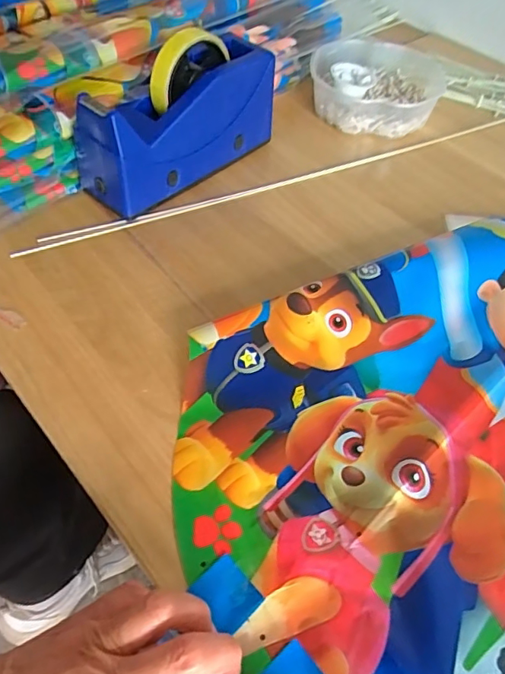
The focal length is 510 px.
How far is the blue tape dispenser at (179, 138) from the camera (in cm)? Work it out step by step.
Endpoints: (78, 170), (275, 70)
True span ≈ 20.4 cm
Apparent span = √((275 - 78)² + (170 - 70)²) = 221 px
Depth = focal length × true span / apparent span = 510 × 20.4 / 221 = 47.1 cm
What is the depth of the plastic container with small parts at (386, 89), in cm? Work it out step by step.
Endpoints: (312, 89), (446, 89)
True span ≈ 15.7 cm
Apparent span = 446 - 312 = 134 px
Depth = focal length × true span / apparent span = 510 × 15.7 / 134 = 59.8 cm
